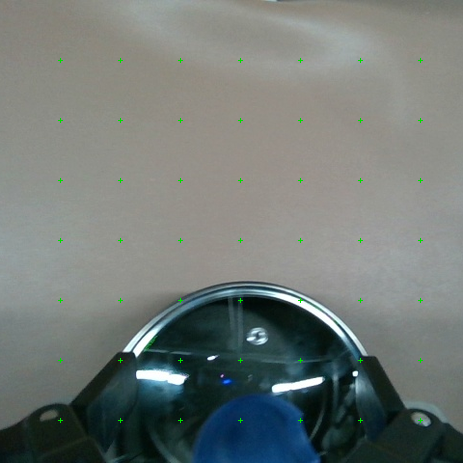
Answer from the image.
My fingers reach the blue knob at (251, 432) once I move 1 mm to the right, 33 mm down and 10 mm forward.
